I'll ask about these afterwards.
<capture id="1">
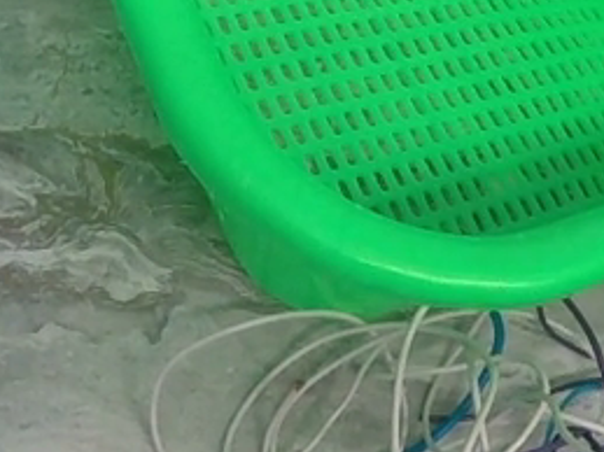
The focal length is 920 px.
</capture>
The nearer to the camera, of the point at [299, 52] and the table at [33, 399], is the table at [33, 399].
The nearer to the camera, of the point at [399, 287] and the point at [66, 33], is the point at [399, 287].
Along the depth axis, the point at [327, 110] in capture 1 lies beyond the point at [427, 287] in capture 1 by 5.2 in.
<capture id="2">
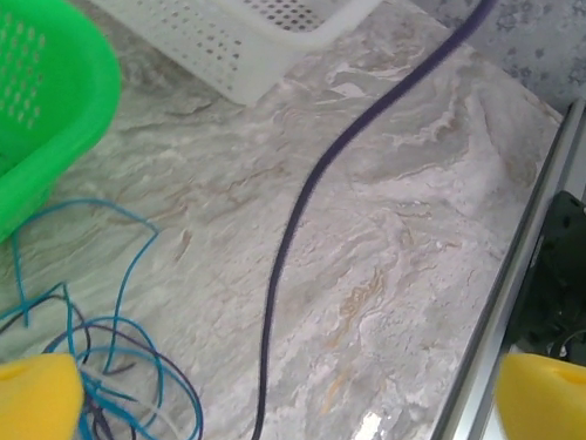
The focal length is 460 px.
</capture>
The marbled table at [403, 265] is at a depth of 14.0 in.
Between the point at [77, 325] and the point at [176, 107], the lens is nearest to the point at [77, 325].
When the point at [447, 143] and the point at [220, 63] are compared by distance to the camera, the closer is the point at [220, 63].
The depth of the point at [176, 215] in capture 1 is 10.9 in.
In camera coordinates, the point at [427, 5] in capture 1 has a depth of 13.3 in.
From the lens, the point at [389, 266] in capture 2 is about 13.7 in away.
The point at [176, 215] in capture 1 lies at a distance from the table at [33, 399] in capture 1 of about 2.7 in.
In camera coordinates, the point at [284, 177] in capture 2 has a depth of 14.0 in.
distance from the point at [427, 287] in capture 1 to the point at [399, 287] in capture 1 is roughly 0.2 in
